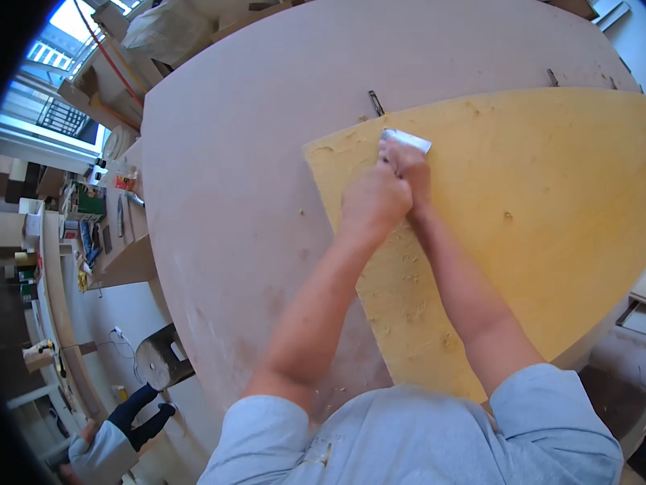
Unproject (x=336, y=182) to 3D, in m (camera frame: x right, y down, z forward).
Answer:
(0.024, -0.113, 0.461)

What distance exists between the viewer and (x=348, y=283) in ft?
0.995

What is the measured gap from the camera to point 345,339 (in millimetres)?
475

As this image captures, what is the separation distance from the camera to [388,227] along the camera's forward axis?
30.9cm

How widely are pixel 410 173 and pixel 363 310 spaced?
264 millimetres

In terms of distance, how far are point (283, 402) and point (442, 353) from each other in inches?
14.06

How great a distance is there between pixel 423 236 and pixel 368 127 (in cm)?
25.0

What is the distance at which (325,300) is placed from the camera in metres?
0.290

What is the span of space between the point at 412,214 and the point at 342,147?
0.194 metres

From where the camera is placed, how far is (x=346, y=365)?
474mm

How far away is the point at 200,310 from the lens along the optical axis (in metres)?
0.518

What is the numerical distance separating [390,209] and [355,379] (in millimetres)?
371

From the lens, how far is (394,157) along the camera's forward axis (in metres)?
0.375

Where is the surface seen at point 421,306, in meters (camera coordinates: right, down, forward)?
(0.189, 0.123, 0.441)

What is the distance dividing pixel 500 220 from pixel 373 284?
0.296 meters

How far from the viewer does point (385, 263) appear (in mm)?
447

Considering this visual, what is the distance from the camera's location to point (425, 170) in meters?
0.372

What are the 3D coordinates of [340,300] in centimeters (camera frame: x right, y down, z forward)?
(2.1, 7.1, 29.9)
